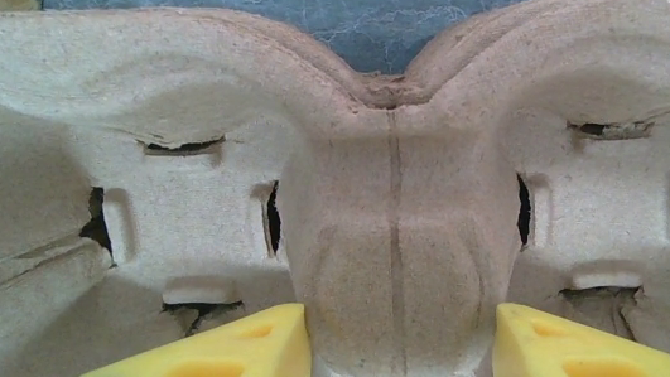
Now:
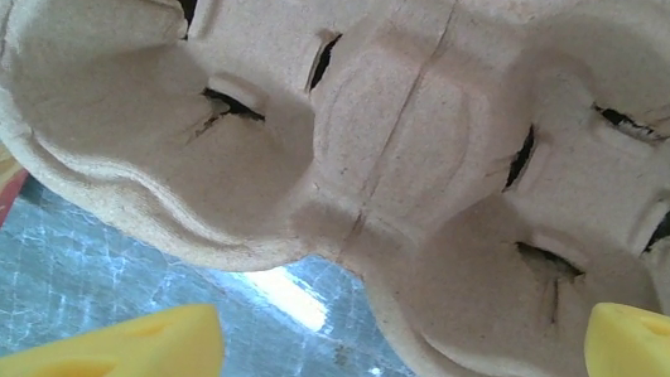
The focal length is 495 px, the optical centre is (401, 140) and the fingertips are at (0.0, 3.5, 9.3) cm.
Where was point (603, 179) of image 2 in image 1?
[614, 190]
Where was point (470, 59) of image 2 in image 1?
[432, 172]
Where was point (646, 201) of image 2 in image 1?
[665, 189]
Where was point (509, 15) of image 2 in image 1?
[455, 122]
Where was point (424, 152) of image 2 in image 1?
[438, 302]
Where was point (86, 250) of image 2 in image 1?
out of view
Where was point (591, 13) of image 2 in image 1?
[540, 75]
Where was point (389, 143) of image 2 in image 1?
[395, 311]
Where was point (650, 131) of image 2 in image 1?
[636, 124]
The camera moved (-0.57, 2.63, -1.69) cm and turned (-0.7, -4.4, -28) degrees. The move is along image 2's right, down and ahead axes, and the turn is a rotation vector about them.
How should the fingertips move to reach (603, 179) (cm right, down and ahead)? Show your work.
In image 1: (614, 190)
Lens distortion: small
Without the rotation = (614, 190) rotated by (0.7, 4.4, 28) degrees = (609, 292)
Disparity in y = 292 − 179 = 113 px
Pixels from centre = 292 − 140 = 152 px
Depth = (focal length × move down − pixels from centre × move ahead) / disparity = (495 × 2.63 − 152 × (-1.69)) / 113 = (1301.85 − (-256.88)) / 113 = 1558.73 / 113 = 13.8 cm
Right of the camera = (x − centre x) × depth / focal length = (603 − 401) × 13.8 / 495 = 5.6 cm
Down from the camera = (y − centre y) × depth / focal length = (179 − 140) × 13.8 / 495 = 1.1 cm
From the fingertips = (right, down, depth) − fingertips = (5.6, 1.1, 13.8) − (0.0, 3.5, 9.3) = (5.6, -2.4, 4.5) cm
If I closed now, would that point be between the fingertips? no
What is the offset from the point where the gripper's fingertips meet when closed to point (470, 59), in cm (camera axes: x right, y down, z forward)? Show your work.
In image 1: (432, 172)
Lens distortion: small
Without the rotation = (432, 172) rotated by (0.7, 4.4, 28) degrees = (451, 186)
Disparity in y = 186 − 59 = 127 px
Pixels from centre = 186 − 140 = 46 px
Depth = (focal length × move down − pixels from centre × move ahead) / disparity = (495 × 2.63 − 46 × (-1.69)) / 127 = (1301.85 − (-77.74)) / 127 = 1379.59 / 127 = 10.9 cm
Right of the camera = (x − centre x) × depth / focal length = (470 − 401) × 10.9 / 495 = 1.5 cm
Down from the camera = (y − centre y) × depth / focal length = (59 − 140) × 10.9 / 495 = -1.8 cm
From the fingertips = (right, down, depth) − fingertips = (1.5, -1.8, 10.9) − (0.0, 3.5, 9.3) = (1.5, -5.3, 1.6) cm
If I closed now, would that point be between the fingertips? no
